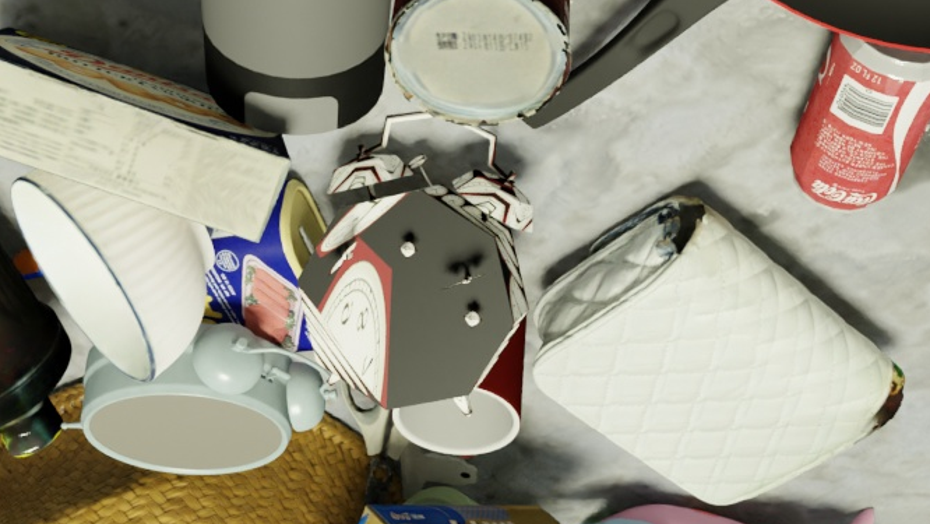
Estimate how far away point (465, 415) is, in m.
0.725
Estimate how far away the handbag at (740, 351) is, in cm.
73.0
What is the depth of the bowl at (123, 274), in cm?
63.9
